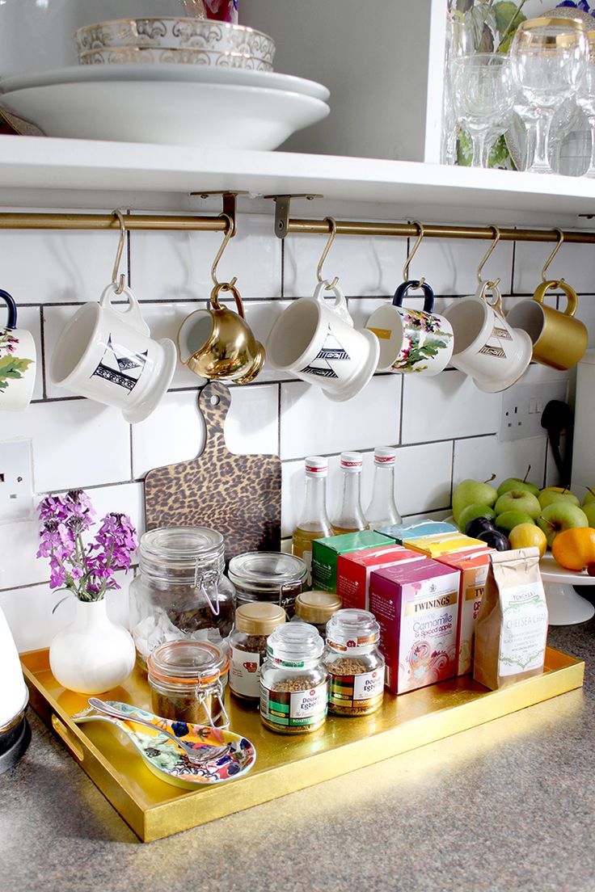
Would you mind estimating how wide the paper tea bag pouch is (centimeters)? 7cm
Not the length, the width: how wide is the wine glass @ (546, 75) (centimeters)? 7cm
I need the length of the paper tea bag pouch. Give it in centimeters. 15cm
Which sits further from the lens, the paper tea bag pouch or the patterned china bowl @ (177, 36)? The paper tea bag pouch
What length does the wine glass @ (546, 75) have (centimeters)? 16cm
